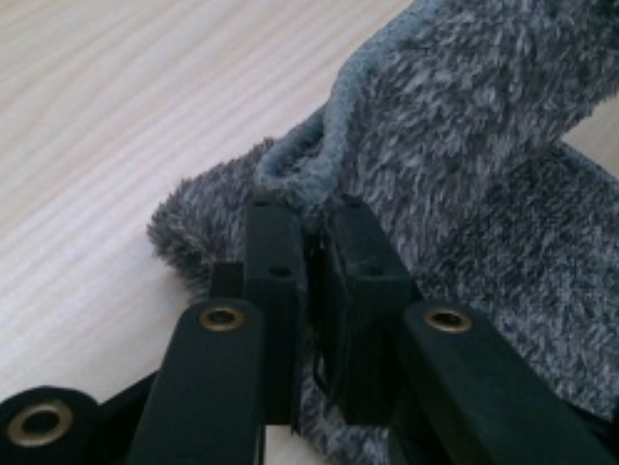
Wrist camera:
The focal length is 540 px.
Point (x=500, y=227) or point (x=264, y=21): which one is farther away from the camera? Answer in a sentence.
Answer:
The more distant is point (x=264, y=21).
Point (x=550, y=187) or point (x=471, y=46): which one is farther away from the camera? Answer in a sentence.
Answer:
The more distant is point (x=550, y=187).
Point (x=344, y=319) or point (x=93, y=217): which one is farther away from the camera? Answer in a sentence.
Answer:
The more distant is point (x=93, y=217).
Point (x=344, y=319) to point (x=550, y=187), how far? (in meters) Answer in a sentence.
Answer:
I'd say 0.161 metres.
What distance is there between point (x=471, y=46) and point (x=500, y=227)? (in meters) Answer in a sentence.
Answer:
My estimate is 0.105 metres.
What's the z-distance of point (x=287, y=220) from the camera? (in meters) Tell me briefly.
Answer:
0.093 metres from the camera.
